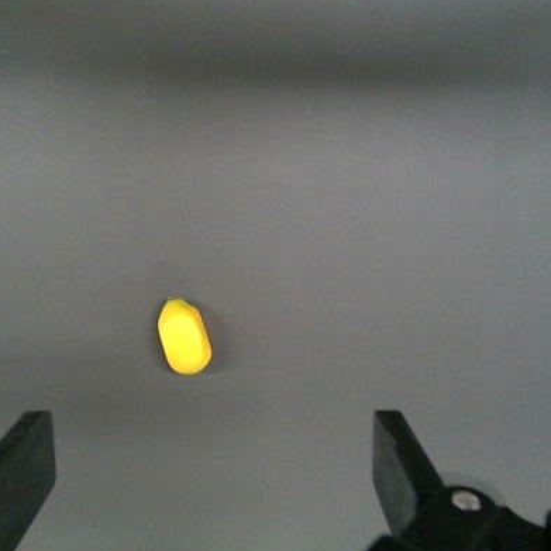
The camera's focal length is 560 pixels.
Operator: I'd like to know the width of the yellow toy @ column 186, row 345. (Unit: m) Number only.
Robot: 0.047
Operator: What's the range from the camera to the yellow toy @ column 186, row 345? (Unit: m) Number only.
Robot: 0.555
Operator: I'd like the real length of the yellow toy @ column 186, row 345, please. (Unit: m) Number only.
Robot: 0.078
